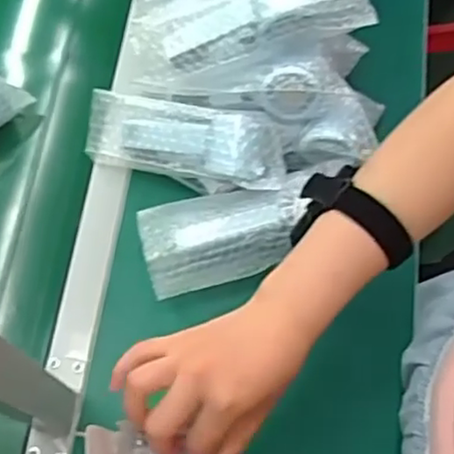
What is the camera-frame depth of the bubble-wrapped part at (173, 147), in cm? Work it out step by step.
Edges: (88, 132), (284, 160)
Actual span across the line of sight ≈ 20.0 cm
Apparent span = sqrt((284 - 88)^2 + (160 - 132)^2) = 198 px
Focal length ≈ 660 px
Depth = focal length * actual span / apparent span = 660 * 20.0 / 198 = 66.7 cm
